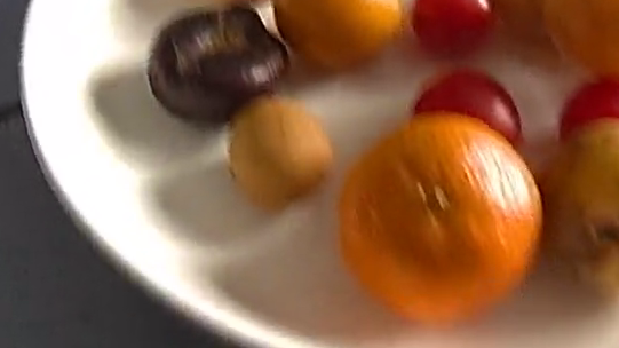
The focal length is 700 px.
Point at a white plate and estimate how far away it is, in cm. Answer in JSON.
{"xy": [145, 184], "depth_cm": 18.5}
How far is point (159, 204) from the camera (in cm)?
18.3
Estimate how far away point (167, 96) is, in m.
0.188
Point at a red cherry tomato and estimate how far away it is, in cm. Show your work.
Pixel: (463, 92)
Edge pixels: (426, 85), (519, 114)
Size in pixels = sqrt((519 - 426)**2 + (114 - 85)**2) = 97 px
True size ~ 2.7 cm
Depth = focal length * true size / size in pixels = 700 * 2.7 / 97 = 19.5 cm
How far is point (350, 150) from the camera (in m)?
0.203
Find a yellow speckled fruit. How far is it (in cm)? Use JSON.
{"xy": [336, 4], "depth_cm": 19.3}
